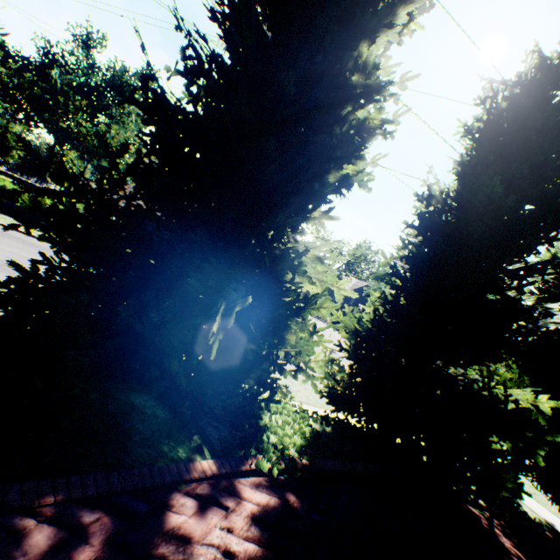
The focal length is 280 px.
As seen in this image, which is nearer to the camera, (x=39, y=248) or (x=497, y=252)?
(x=497, y=252)

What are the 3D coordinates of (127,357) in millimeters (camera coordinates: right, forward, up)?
(-1865, 3420, -946)

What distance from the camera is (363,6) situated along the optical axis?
11.8 feet

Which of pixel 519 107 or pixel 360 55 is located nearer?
pixel 360 55

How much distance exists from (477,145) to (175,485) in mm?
8852

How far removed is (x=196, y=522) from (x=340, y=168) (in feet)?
13.0

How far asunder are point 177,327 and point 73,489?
1.46 meters

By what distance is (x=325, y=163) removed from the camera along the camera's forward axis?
3.72 meters

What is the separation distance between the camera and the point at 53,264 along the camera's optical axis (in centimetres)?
404

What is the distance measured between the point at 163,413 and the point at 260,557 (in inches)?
64.6

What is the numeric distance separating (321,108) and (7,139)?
2148 inches

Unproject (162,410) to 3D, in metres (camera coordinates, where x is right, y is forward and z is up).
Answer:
(-1.33, 3.17, -1.48)

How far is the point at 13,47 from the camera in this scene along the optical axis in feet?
189

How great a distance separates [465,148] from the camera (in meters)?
7.05

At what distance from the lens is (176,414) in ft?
10.5

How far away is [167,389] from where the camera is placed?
3.27m

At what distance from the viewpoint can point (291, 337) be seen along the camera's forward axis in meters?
3.31

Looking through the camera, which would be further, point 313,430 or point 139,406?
point 313,430

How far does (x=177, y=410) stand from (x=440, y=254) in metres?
5.66

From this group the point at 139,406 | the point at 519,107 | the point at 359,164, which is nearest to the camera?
the point at 139,406

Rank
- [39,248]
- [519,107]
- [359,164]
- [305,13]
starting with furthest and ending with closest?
1. [39,248]
2. [519,107]
3. [305,13]
4. [359,164]

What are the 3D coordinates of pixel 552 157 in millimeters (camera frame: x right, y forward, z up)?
(5768, 5926, 2583)

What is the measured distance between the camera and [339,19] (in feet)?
12.4
